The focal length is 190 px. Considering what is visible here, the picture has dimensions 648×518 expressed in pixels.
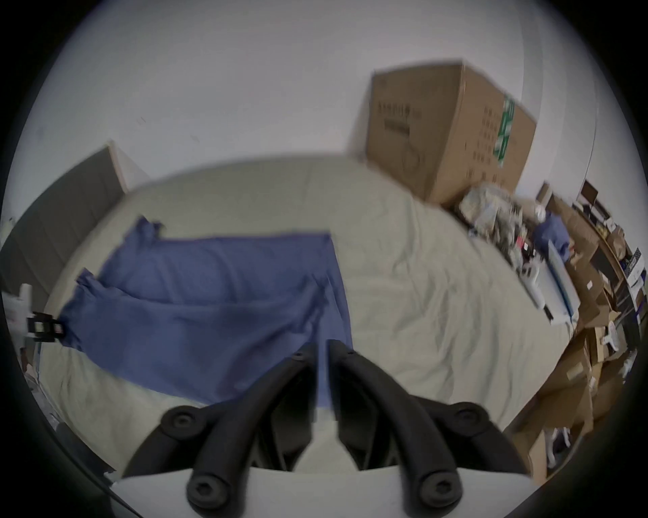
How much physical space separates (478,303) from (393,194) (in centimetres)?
42.4

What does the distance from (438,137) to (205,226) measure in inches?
27.39

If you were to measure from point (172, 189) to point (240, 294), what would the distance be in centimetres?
69.4

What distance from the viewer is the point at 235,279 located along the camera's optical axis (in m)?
0.306

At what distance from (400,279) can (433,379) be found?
179mm

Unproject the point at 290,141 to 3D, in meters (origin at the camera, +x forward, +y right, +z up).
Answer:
(0.870, -0.174, 0.619)

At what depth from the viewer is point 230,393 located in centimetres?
17.4

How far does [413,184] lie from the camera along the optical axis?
60.4cm

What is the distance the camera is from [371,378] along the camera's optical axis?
0.215ft

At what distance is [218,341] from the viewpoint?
0.225 m

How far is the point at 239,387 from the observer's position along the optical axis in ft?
0.598

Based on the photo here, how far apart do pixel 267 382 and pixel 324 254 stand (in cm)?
29.9

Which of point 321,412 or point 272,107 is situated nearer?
point 321,412

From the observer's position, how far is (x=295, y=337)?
0.789 feet

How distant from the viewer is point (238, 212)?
46.2 centimetres

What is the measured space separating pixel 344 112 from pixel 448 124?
0.628m

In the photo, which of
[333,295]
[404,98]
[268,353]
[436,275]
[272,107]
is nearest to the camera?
[268,353]

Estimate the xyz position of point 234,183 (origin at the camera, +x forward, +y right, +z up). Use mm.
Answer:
(608, -324, 275)

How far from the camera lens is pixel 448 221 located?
48.7cm

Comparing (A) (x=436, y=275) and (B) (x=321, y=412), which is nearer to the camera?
(B) (x=321, y=412)

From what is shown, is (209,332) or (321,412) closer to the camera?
(321,412)

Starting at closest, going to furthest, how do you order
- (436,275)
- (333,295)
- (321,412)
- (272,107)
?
1. (321,412)
2. (333,295)
3. (436,275)
4. (272,107)

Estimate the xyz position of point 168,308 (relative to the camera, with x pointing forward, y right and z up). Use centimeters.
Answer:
(24.9, -26.3, -8.2)
